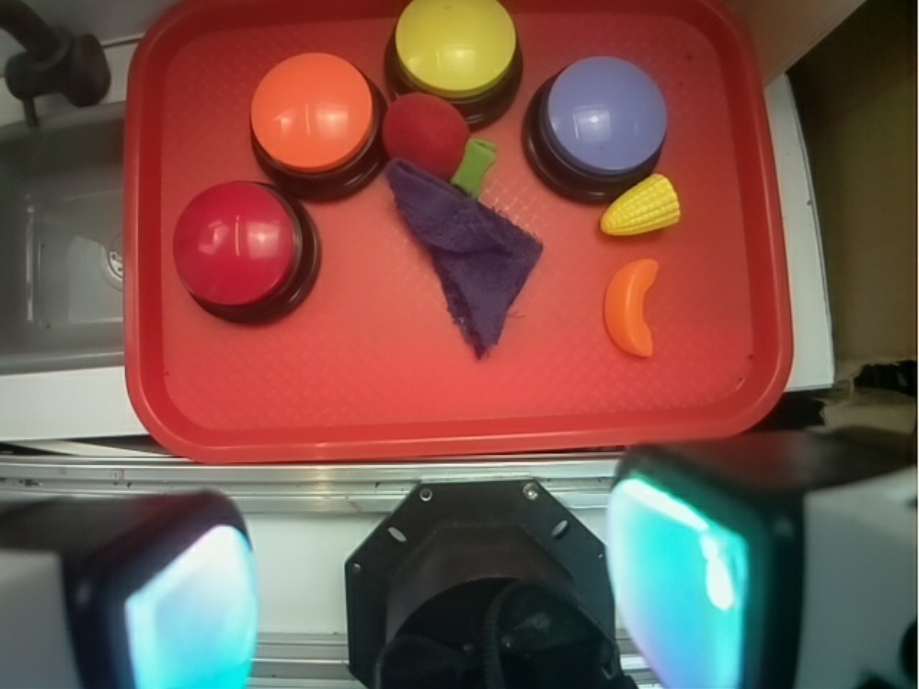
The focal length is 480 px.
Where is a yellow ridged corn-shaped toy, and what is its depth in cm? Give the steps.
Position in the image: (639, 207)
Edge pixels: (601, 230), (677, 193)
Span in pixels = sqrt((677 - 601)^2 + (230 - 193)^2) = 85 px
True span: about 4.6 cm
Distance from the camera = focal length * true span / span in pixels = 480 * 4.6 / 85 = 26.0 cm
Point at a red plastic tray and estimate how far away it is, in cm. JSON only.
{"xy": [358, 386], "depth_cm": 28.9}
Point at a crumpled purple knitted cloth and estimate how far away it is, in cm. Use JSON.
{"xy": [468, 256], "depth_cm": 27.3}
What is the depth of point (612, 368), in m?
0.294
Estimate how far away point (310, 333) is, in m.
0.288
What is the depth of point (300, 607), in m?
0.282
